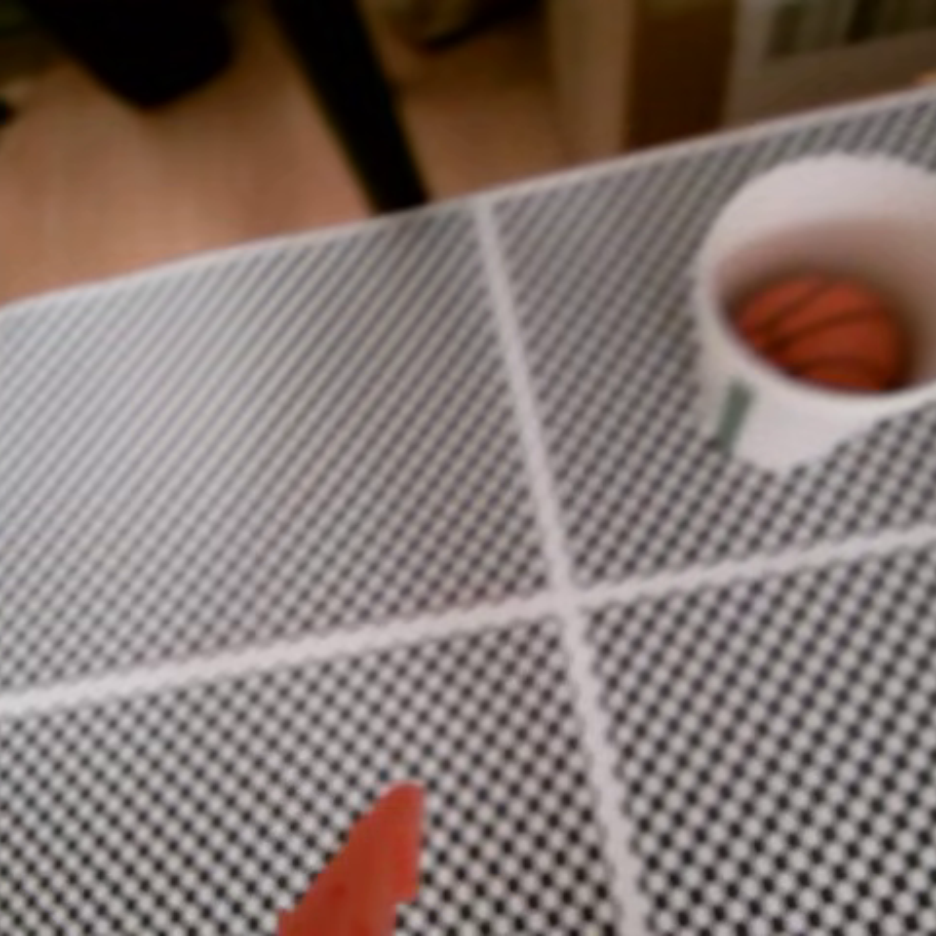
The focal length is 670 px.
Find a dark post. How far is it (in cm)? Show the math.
Location: (348, 96)
Endpoints: (324, 113), (387, 81)
Size in pixels = √((387 - 324)² + (113 - 81)²) = 71 px
Actual size ≈ 3.1 cm
Distance from the camera = focal length × actual size / size in pixels = 670 × 3.1 / 71 = 29.3 cm
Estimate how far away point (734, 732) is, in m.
0.268
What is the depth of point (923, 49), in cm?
47.3
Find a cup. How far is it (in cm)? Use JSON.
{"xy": [796, 418], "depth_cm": 23.7}
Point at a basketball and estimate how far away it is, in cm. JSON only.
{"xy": [825, 332], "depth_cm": 26.3}
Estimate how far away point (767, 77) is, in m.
0.476
